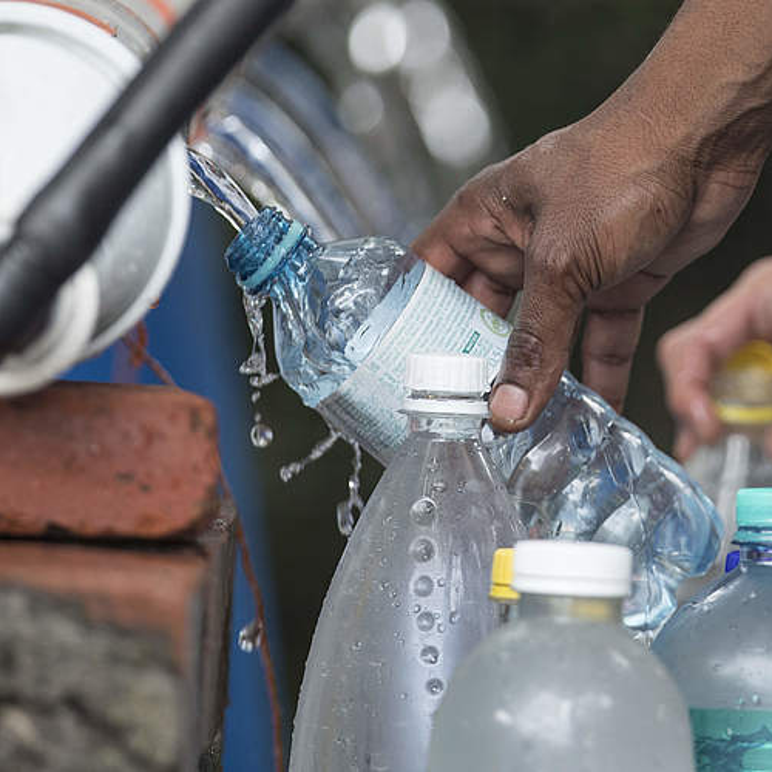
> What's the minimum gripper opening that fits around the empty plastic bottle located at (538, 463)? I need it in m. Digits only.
0.067
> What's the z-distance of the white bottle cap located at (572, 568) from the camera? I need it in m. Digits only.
0.722
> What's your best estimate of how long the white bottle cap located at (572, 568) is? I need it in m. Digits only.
0.032
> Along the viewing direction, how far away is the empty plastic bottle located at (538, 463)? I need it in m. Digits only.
1.026
